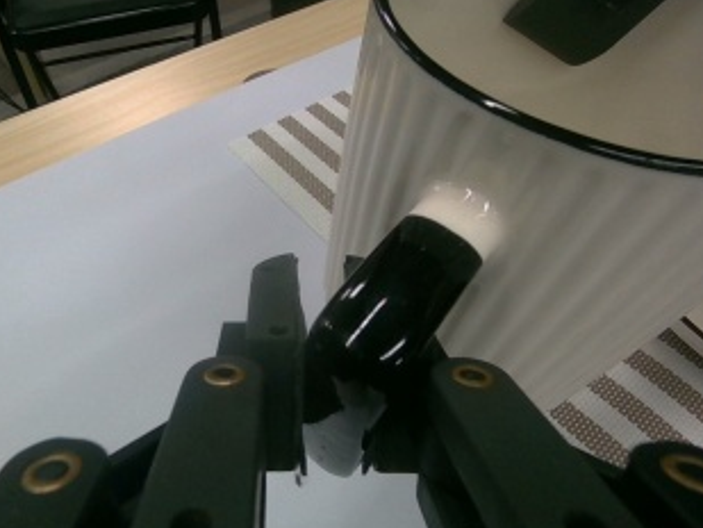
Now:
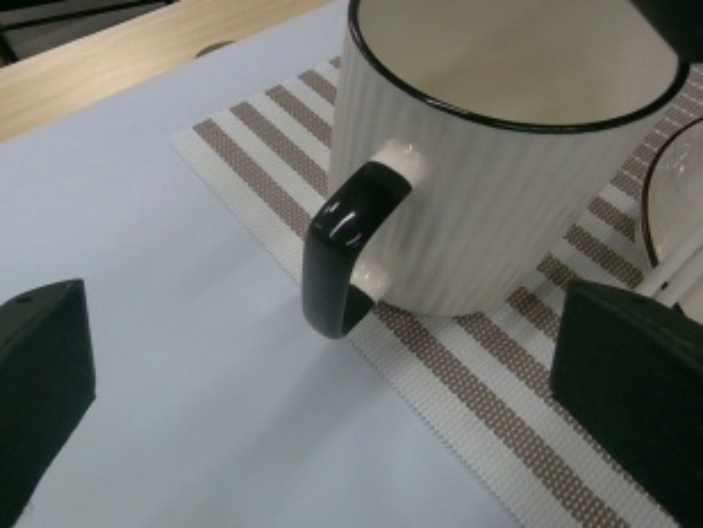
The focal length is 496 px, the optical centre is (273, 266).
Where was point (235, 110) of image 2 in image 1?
[281, 123]
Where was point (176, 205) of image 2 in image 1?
[236, 196]
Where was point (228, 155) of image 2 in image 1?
[277, 158]
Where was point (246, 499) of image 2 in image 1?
hidden
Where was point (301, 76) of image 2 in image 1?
[334, 96]
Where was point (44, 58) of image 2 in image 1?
[116, 82]
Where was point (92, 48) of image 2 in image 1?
[156, 75]
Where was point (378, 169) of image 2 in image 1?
moved
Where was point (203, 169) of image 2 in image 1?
[257, 168]
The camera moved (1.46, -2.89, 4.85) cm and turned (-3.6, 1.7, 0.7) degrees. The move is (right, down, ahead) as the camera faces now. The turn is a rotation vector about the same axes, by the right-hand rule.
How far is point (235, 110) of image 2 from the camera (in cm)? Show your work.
Match in image 1: (281, 123)
Lens distortion: small
Without the rotation = (281, 123) rotated by (3.6, -1.7, -0.7) degrees = (264, 89)
Shift in x = 264 − 235 = 29 px
Pixels from centre = 264 − 273 = -9 px
Depth = (focal length × move right − pixels from centre × move ahead) / shift = (496 × 1.46 − (-9) × 4.85) / 29 = (724.16 − (-43.65)) / 29 = 767.81 / 29 = 26.5 cm
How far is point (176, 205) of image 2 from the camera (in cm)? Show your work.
Match in image 1: (236, 196)
Lens distortion: small
Without the rotation = (236, 196) rotated by (3.6, -1.7, -0.7) degrees = (220, 164)
Shift in x = 220 − 176 = 44 px
Pixels from centre = 220 − 273 = -53 px
Depth = (focal length × move right − pixels from centre × move ahead) / shift = (496 × 1.46 − (-53) × 4.85) / 44 = (724.16 − (-257.05)) / 44 = 981.21 / 44 = 22.3 cm
